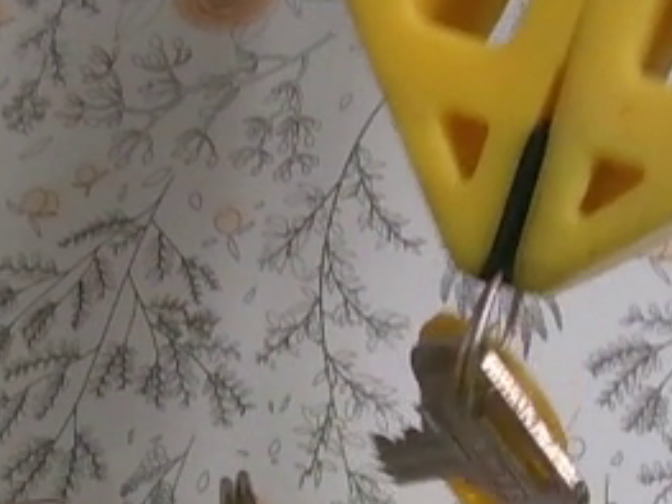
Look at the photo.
Estimate the distance that separates the surface at 295,495 and the yellow-headed key @ 496,436.
[A] 193 mm
[B] 109 mm
-> A
What's the z-distance of the yellow-headed key @ 496,436 from the camera?
[A] 390 mm
[B] 205 mm
[C] 741 mm
[D] 108 mm
-> D
Find the distance between the surface at 169,70 and the camera.
[A] 2110 mm
[B] 358 mm
[C] 1168 mm
[D] 646 mm
-> B
